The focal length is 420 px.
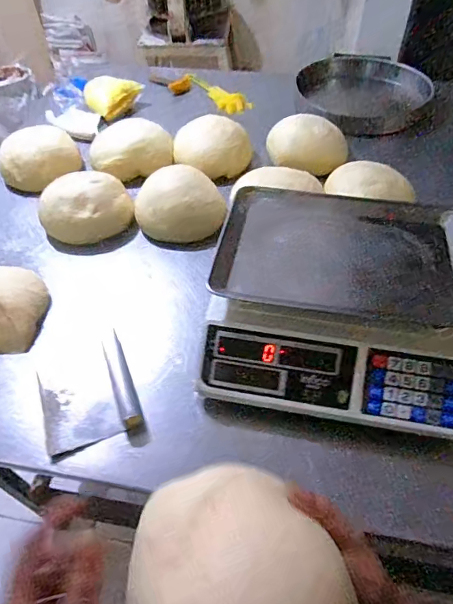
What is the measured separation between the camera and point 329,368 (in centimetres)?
49.5

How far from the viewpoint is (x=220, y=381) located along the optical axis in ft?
1.679

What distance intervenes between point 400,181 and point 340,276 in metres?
0.279

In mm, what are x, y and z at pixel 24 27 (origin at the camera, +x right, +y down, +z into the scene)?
(-875, -1178, 1908)

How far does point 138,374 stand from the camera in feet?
1.837

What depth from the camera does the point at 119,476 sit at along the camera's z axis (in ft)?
1.601

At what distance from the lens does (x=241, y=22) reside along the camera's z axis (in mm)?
2080

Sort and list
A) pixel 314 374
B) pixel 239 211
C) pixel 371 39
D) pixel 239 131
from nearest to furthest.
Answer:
pixel 314 374 < pixel 239 211 < pixel 239 131 < pixel 371 39

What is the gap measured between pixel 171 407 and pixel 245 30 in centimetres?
214.7

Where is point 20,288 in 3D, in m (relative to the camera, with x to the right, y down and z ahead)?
(-0.307, -0.019, 0.630)

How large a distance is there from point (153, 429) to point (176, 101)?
2.903 feet

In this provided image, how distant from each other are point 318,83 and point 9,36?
1.441m

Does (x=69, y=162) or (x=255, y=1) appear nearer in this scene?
(x=69, y=162)

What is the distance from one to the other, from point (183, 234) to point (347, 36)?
1.787 metres

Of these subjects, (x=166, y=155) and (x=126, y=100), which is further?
(x=126, y=100)

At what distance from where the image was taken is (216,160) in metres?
0.842

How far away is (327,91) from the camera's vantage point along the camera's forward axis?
1130 millimetres

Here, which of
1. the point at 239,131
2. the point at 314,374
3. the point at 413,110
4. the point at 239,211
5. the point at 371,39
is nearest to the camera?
the point at 314,374

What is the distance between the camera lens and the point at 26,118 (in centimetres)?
159.9

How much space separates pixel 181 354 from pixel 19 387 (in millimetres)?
220

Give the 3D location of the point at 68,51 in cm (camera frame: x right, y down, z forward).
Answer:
(-74.4, -116.9, 207.0)

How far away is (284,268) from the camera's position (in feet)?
1.858

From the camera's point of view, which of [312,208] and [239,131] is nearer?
[312,208]
